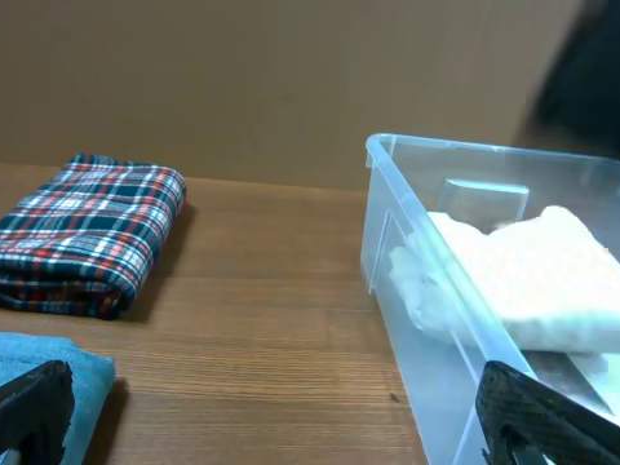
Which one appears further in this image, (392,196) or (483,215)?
(483,215)

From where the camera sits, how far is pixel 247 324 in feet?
1.174

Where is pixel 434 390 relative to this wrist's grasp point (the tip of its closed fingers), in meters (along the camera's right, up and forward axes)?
(0.084, -0.063, 0.168)

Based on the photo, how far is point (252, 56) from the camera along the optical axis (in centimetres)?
53.4

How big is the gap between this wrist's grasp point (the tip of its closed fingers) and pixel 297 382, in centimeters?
23.0

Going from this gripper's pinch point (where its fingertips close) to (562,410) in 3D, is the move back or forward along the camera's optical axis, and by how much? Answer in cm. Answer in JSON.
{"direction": "back", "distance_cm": 2.2}

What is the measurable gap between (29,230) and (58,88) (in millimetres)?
283

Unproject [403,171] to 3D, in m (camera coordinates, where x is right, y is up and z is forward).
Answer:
(0.094, 0.062, 0.434)

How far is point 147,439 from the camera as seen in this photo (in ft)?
0.836

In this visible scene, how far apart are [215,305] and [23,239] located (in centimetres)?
16.9

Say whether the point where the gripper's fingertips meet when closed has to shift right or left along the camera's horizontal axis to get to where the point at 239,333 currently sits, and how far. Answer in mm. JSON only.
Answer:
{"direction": "left", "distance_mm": 51}

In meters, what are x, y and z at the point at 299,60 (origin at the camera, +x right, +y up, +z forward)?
(-0.015, 0.222, 0.541)

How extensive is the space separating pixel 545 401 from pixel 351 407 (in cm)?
24.2

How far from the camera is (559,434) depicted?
7.2 centimetres

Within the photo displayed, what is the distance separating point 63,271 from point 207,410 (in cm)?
15.4

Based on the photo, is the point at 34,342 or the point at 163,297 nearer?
the point at 34,342

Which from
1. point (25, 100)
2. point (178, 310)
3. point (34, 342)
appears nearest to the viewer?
point (34, 342)

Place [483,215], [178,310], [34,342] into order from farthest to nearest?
1. [483,215]
2. [178,310]
3. [34,342]

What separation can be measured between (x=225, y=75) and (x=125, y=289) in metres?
0.338

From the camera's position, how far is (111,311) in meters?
0.338

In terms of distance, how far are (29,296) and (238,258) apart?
195mm

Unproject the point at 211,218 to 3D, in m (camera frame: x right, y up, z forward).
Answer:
(-0.122, 0.017, 0.509)

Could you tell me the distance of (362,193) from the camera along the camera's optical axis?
0.633 meters

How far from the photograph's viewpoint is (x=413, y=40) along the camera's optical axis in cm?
54.1

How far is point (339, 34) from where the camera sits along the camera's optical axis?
1.736 feet

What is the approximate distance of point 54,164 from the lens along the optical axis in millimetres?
583

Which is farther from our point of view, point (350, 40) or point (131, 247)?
point (350, 40)
